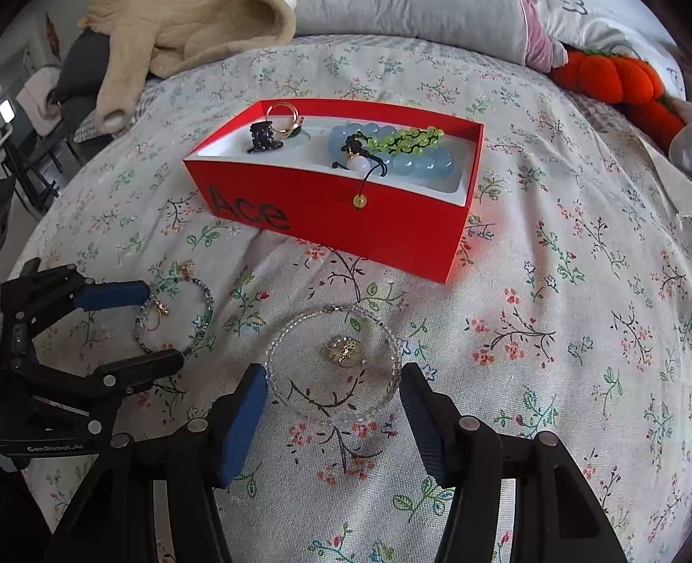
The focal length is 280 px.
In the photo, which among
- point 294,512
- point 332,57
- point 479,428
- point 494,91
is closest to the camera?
point 479,428

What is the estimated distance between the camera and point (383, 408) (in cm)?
11.9

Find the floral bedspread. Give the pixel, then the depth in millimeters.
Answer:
(574, 331), 128 millimeters

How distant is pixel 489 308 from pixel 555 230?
9.9 cm

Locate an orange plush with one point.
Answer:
[620,81]

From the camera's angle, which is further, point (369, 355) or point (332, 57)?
point (332, 57)

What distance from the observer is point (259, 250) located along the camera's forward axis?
0.582ft

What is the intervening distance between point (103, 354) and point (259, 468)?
0.478 feet

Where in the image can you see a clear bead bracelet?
(390, 340)

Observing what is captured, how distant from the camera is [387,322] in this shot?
0.144 metres

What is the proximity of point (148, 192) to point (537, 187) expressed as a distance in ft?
1.223

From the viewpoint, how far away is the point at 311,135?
17.9 cm

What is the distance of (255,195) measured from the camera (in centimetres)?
15.9

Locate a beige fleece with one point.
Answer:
(183,26)

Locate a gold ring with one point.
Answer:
(346,349)

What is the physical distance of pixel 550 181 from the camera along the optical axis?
192 millimetres

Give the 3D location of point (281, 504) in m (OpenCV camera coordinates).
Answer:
(-0.027, 0.094, 0.091)

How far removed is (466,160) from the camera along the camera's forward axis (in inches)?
5.23

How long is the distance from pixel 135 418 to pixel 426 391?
161 mm

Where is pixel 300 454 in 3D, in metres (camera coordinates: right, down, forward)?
(-0.019, 0.075, 0.106)

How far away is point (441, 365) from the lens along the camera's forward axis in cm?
12.9

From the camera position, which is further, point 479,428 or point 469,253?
point 469,253
